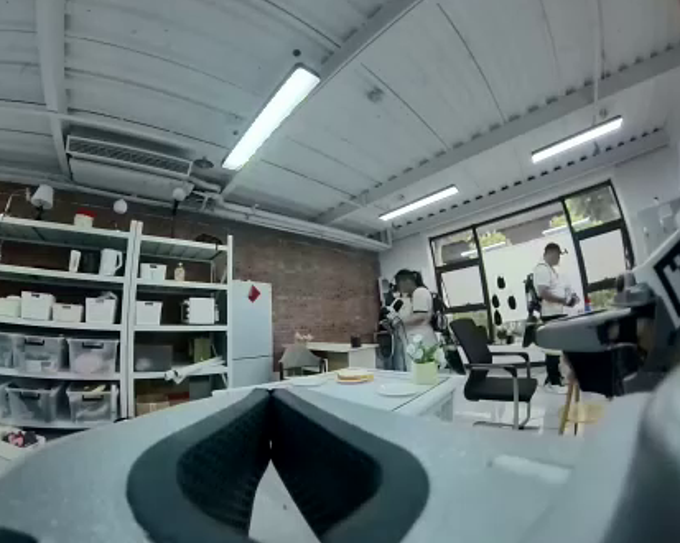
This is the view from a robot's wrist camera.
Operator: Looking at this photo, what's the depth of the spot at pixel 46,252? Give it in cm. A rough figure will do.
Robot: 137
Operator: Which is closer to the camera if you compare the spot at pixel 465,145 and the spot at pixel 338,310?
Robot: spot at pixel 465,145
Operator: Which of these two is further from the camera: the spot at pixel 460,132, the spot at pixel 208,134?
Robot: spot at pixel 460,132
Operator: Range to the spot at pixel 249,321? Give it in cm. A rough figure will do.
Robot: 248
Operator: Depth of the spot at pixel 45,241 from the viewer? Give it in cm. A rough figure will do.
Robot: 131
Operator: Please give distance of the spot at pixel 249,321 from the spot at pixel 46,252. Give it in cm. A rough figure will do.
Robot: 232
Operator: Give the 3D distance separating the spot at pixel 338,310 and the spot at pixel 208,134. Give it in cm. A rough figure will do.
Robot: 342
